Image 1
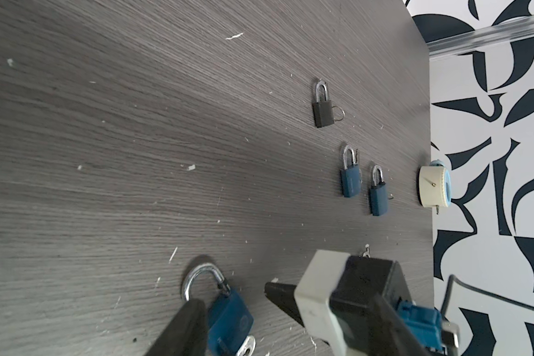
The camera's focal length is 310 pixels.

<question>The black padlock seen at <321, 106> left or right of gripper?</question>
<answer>right</answer>
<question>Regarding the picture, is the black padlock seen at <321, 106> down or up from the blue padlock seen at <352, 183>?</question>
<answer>up</answer>
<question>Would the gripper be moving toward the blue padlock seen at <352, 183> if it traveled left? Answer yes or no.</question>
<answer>no</answer>
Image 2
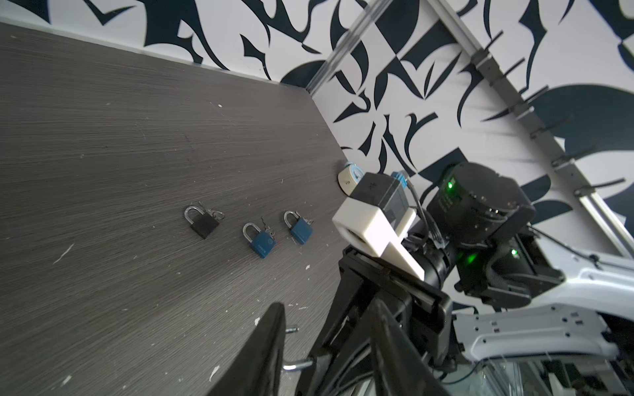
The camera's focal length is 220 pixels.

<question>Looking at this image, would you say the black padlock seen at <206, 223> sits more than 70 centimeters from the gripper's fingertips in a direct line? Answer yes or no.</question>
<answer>no</answer>
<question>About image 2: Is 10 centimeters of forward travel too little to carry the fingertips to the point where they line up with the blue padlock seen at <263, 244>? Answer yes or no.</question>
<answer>yes</answer>
